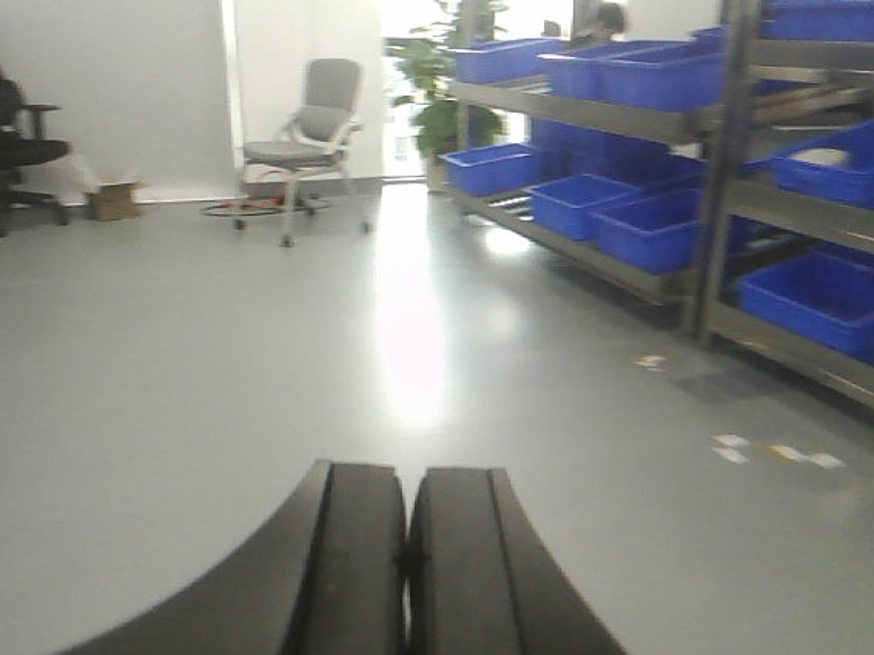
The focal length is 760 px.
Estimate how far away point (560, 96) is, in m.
2.899
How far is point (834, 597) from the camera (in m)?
1.409
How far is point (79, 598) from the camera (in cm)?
140.3
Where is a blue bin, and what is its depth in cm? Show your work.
Location: (563, 204)
Opposite edges: (534, 215), (624, 201)
Size in the image = √((624 − 534)² + (215 − 201)²) = 91 px
Physical size ≈ 36.9 cm
Distance = focal length × physical size ÷ size in the image = 760 × 36.9 ÷ 91 = 308.2 cm
